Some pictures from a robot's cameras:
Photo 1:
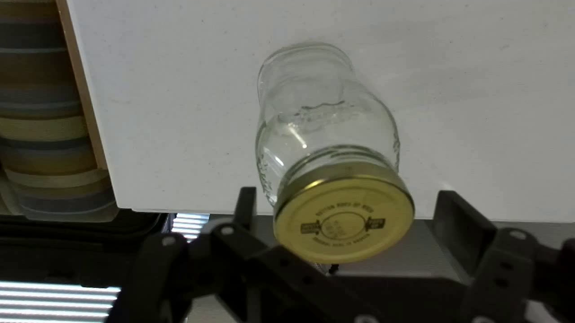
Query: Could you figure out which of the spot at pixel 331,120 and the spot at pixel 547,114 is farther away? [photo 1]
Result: the spot at pixel 547,114
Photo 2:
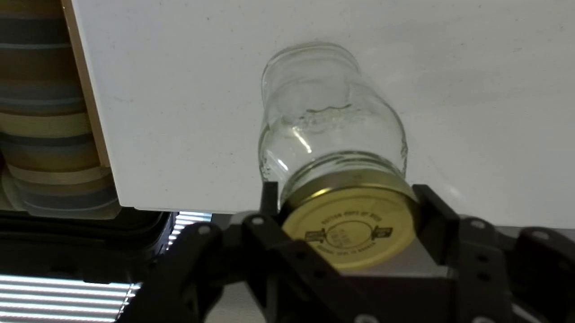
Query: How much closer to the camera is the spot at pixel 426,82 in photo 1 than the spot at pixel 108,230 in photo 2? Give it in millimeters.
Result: 341 millimetres
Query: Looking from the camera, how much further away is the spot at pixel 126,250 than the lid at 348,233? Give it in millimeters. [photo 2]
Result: 524 millimetres
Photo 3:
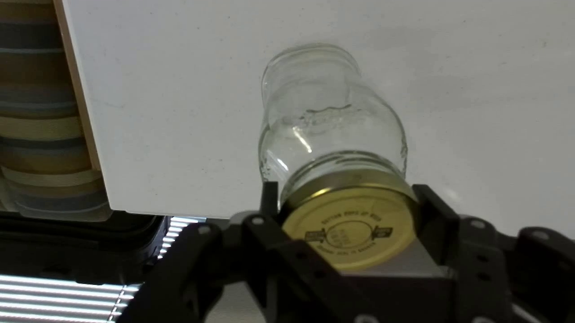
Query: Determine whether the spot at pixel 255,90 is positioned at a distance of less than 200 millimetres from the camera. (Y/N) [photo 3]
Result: N
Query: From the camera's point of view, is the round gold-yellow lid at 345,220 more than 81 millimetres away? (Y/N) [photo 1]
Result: Y
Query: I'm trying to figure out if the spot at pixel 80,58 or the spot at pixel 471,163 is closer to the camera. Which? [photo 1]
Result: the spot at pixel 80,58
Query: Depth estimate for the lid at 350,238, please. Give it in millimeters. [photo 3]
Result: 152 millimetres
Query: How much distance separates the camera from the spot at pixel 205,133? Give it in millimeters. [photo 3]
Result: 317 millimetres
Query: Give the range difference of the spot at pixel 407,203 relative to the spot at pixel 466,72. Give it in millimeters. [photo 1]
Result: -152 millimetres
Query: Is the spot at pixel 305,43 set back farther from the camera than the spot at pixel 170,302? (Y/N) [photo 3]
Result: Y
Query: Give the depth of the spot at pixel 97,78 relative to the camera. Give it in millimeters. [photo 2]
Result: 283 millimetres
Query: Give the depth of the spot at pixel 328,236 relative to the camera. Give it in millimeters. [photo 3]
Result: 150 millimetres
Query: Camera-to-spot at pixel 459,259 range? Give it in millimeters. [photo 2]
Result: 94 millimetres
